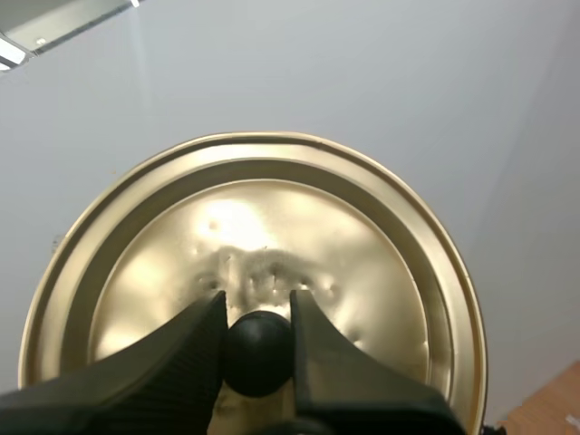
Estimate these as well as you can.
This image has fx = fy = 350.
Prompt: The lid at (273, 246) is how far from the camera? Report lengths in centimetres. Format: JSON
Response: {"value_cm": 15.1}

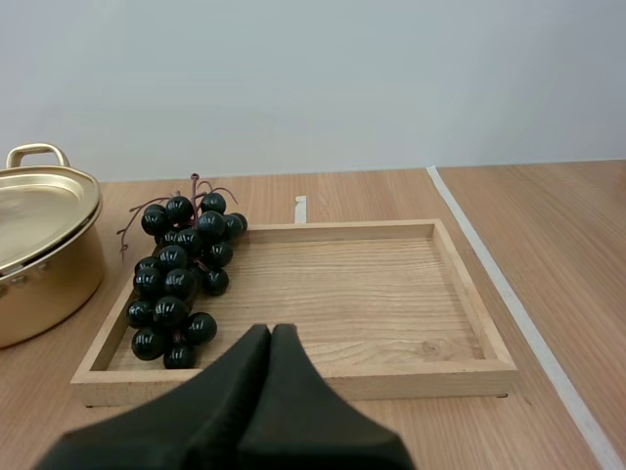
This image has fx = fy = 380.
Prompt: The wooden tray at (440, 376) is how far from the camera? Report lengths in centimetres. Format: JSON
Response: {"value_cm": 21.8}

